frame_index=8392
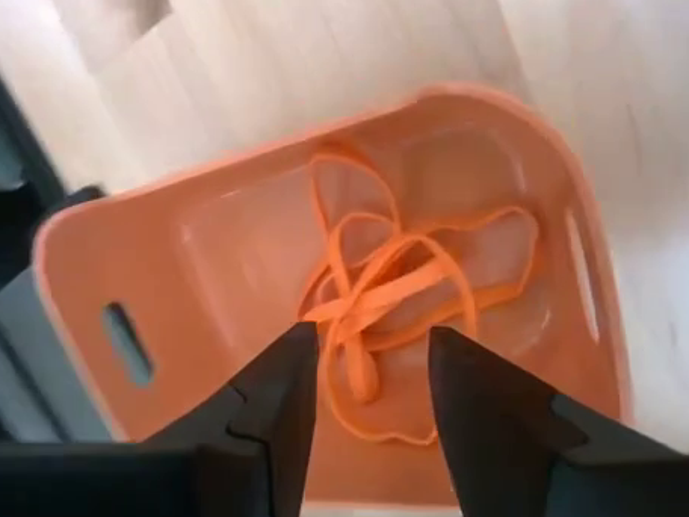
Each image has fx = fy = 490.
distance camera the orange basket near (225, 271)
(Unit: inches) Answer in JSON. {"result_in": 7.7}
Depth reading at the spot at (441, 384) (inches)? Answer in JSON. {"result_in": 3.8}
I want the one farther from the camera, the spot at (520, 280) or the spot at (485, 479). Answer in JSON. {"result": "spot at (520, 280)"}
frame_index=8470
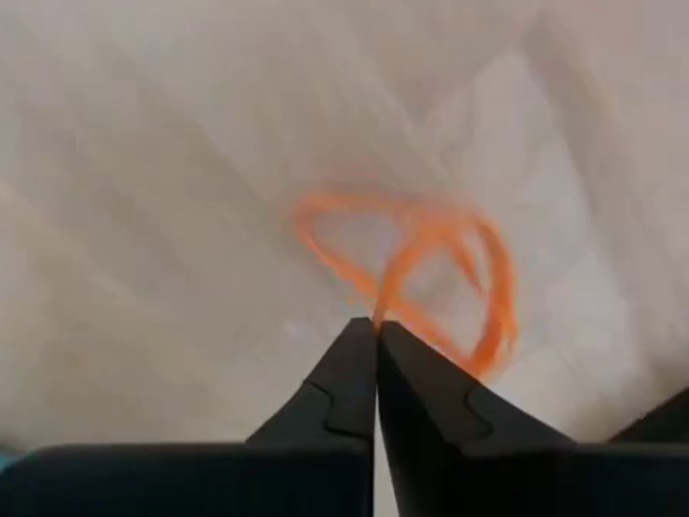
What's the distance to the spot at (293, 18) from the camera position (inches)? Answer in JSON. {"result_in": 4.7}
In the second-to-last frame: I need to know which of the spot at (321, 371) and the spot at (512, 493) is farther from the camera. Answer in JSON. {"result": "spot at (321, 371)"}
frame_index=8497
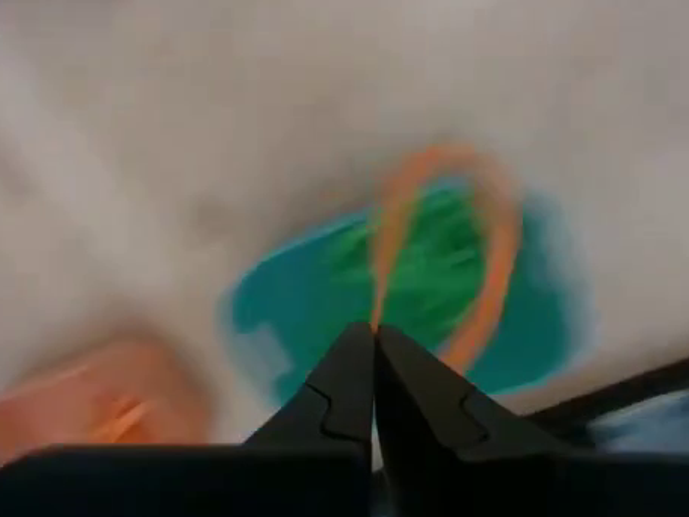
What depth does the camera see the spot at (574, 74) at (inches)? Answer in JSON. {"result_in": 9.0}
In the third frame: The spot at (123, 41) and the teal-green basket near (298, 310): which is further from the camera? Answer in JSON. {"result": "teal-green basket near (298, 310)"}
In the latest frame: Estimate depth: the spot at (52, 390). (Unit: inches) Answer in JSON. {"result_in": 13.1}
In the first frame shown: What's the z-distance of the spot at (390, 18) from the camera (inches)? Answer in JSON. {"result_in": 5.7}
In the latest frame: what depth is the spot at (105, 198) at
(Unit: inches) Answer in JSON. {"result_in": 10.6}
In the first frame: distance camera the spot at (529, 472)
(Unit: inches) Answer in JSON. {"result_in": 2.5}
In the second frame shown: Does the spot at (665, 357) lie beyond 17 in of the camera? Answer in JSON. {"result": false}
